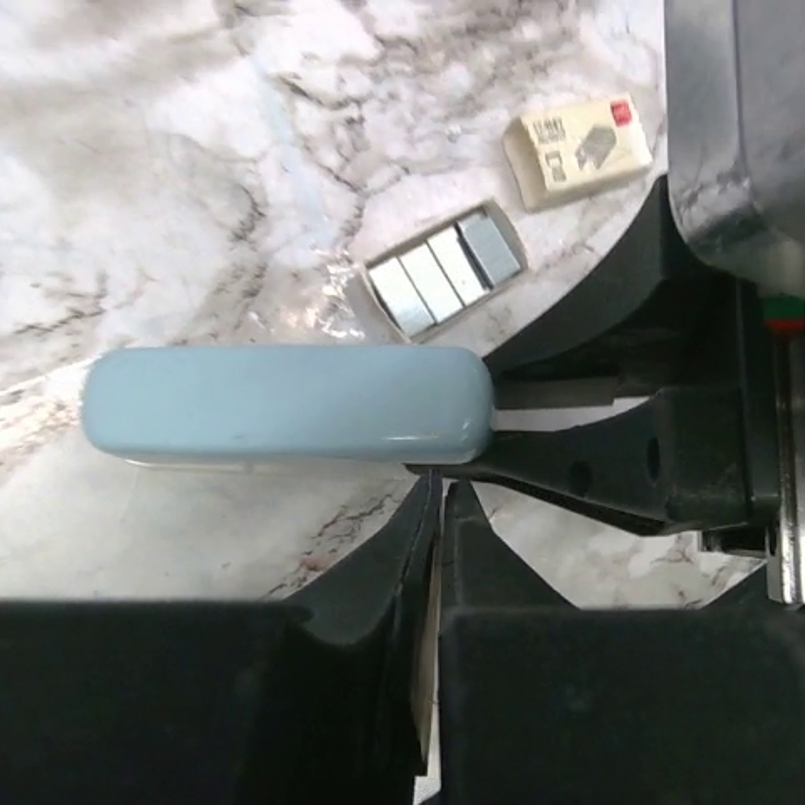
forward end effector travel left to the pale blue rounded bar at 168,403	2.2cm
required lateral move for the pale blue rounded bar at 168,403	left
